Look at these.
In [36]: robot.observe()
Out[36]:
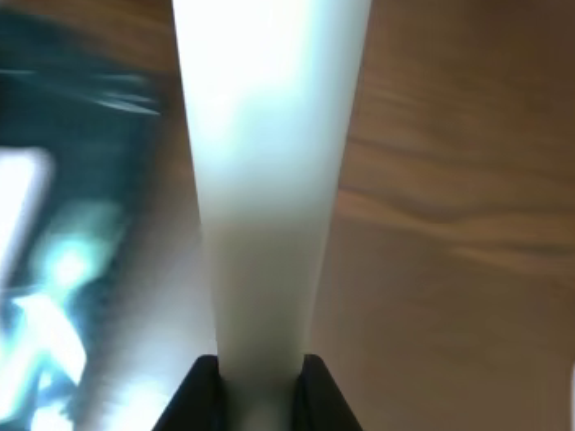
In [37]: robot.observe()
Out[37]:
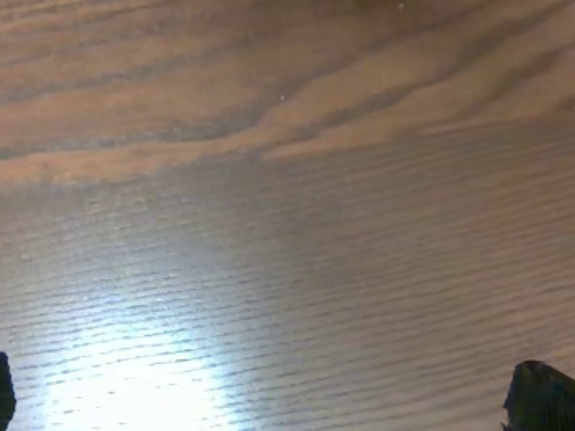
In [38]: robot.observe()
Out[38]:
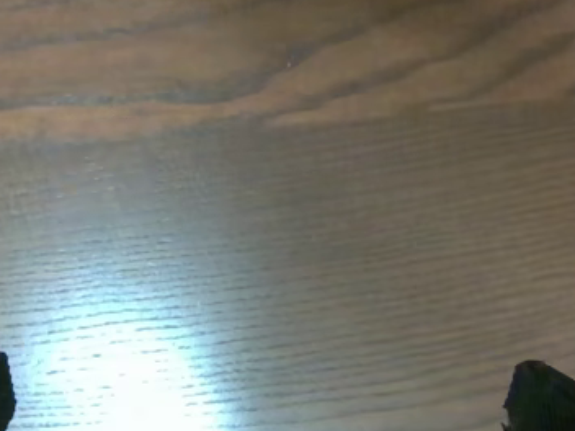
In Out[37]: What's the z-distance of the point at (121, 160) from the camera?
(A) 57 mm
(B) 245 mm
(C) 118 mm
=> (B)
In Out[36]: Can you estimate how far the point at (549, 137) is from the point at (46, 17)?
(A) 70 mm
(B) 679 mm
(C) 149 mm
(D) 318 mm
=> (D)
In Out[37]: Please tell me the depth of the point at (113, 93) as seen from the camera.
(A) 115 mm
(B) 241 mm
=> (B)
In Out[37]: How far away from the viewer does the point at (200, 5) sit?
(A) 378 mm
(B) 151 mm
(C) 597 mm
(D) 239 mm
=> (D)
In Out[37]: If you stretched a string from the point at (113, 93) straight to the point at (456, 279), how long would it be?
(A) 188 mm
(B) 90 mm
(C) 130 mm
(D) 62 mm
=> (A)
